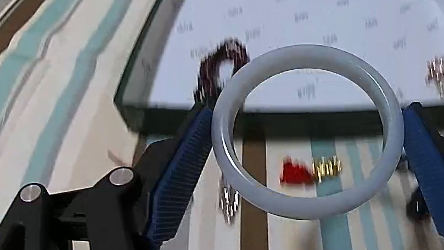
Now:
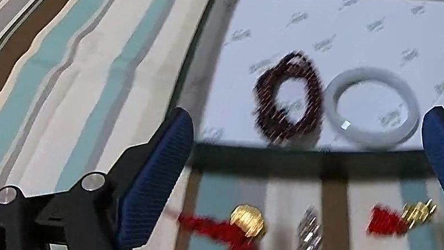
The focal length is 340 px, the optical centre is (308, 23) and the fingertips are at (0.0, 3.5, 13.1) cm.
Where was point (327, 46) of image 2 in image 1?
[258, 35]
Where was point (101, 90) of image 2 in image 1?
[69, 77]
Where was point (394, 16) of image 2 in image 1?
[321, 8]
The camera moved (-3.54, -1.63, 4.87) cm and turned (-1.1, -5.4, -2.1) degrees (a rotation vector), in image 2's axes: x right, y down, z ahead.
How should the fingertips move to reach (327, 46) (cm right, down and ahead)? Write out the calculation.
In image 1: (258, 35)
Lens distortion: small
Corrected for the turn = (258, 35) rotated by (1.1, 5.4, 2.1) degrees = (290, 27)
Parallax in x = 290 - 327 = -37 px
Pixels from centre = 290 - 308 = -18 px
Depth = (focal length * move right - pixels from centre * move ahead) / parallax = (340 * (-3.54) - (-18) * 4.87) / (-37) = (-1203.6 - (-87.66)) / (-37) = -1115.94 / (-37) = 30.2 cm
Right of the camera = (x - centre x) * depth / focal length = (327 - 308) * 30.2 / 340 = 1.7 cm
Down from the camera = (y - centre y) * depth / focal length = (46 - 23) * 30.2 / 340 = 2.0 cm
Offset = (right, down, depth) - fingertips = (1.7, 2.0, 30.2) - (0.0, 3.5, 13.1) = (1.7, -1.5, 17.1) cm
Would the fingertips close on that exact spot? no
